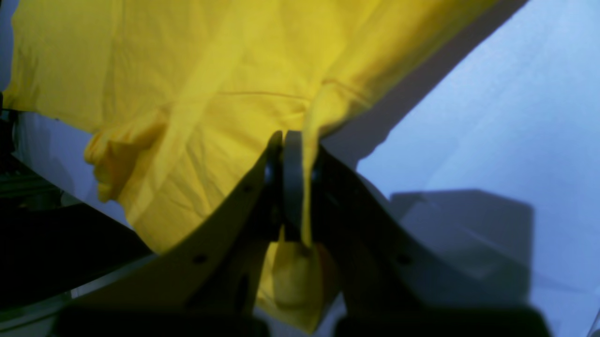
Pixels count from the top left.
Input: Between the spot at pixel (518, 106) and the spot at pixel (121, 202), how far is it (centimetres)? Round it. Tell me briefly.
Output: Somewhere around 26 cm.
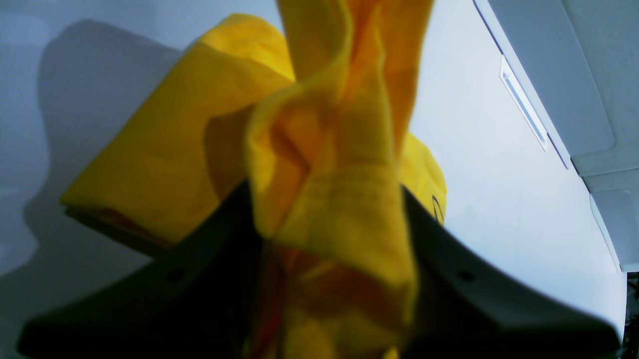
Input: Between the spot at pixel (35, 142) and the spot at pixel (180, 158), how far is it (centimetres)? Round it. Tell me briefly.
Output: Somewhere around 6 cm.
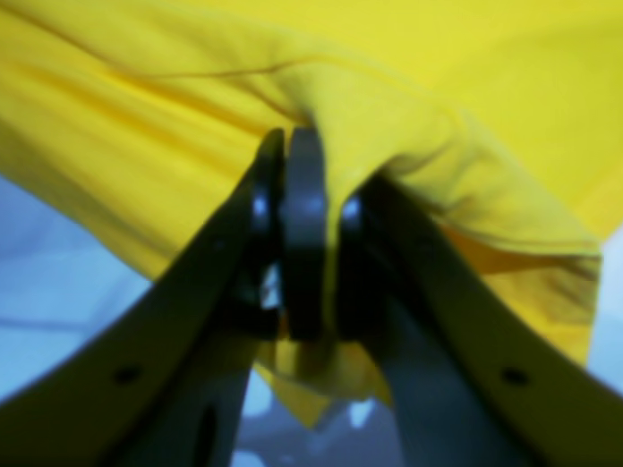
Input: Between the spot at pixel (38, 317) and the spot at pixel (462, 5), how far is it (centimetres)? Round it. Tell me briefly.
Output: Somewhere around 25 cm.
